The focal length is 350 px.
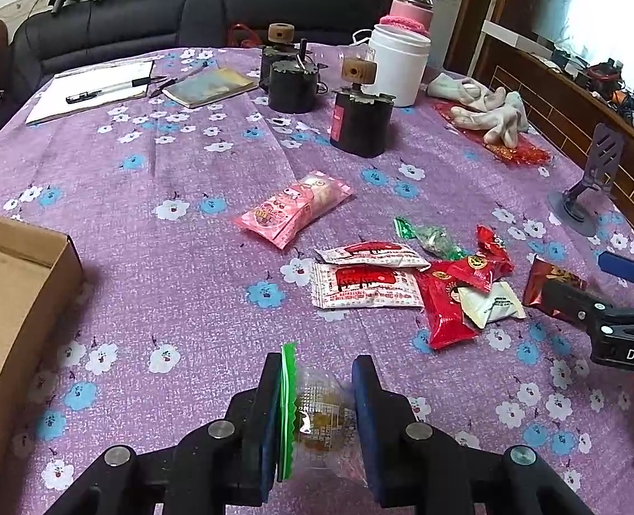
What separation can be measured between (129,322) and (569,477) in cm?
29.9

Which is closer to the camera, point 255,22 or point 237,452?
point 237,452

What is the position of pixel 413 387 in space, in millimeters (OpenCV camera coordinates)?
(56, 75, 185)

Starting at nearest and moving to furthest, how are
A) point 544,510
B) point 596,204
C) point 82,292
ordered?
point 544,510, point 82,292, point 596,204

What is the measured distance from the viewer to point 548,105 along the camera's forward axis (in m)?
0.891

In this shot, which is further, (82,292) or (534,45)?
(534,45)

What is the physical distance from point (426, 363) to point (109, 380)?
0.613 ft

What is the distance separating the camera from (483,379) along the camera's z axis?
0.630 ft

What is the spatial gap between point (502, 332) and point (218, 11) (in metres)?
1.423

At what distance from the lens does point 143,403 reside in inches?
6.09

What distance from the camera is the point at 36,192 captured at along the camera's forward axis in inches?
9.58

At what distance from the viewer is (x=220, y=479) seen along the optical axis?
0.209 feet

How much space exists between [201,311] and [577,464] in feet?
0.889

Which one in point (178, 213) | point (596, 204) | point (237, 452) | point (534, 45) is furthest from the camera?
point (534, 45)

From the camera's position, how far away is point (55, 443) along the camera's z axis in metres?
0.125

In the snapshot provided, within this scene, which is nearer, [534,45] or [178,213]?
[178,213]

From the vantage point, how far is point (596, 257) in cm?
30.3

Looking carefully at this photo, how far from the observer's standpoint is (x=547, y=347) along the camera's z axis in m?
0.214

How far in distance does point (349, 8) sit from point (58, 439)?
63.83 inches

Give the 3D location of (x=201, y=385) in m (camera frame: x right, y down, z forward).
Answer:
(-0.062, 0.068, 0.168)

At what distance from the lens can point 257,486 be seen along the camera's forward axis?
0.062 metres

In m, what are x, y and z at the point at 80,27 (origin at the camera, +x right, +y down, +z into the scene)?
(-0.931, -0.926, 0.894)
